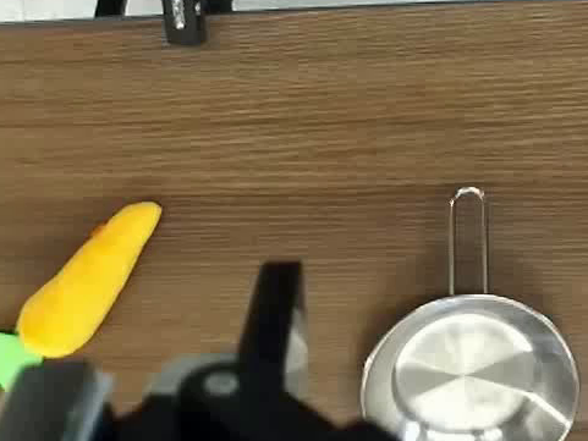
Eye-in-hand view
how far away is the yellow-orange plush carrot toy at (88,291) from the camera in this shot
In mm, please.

525 millimeters, roughly.

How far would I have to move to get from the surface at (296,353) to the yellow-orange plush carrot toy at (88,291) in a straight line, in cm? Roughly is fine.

Roughly 41 centimeters.

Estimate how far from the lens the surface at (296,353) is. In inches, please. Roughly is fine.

Depth: 5 inches.

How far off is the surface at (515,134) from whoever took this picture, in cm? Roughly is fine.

Close to 52 centimeters.

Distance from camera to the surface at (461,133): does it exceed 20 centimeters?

yes

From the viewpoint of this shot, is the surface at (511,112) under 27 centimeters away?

no

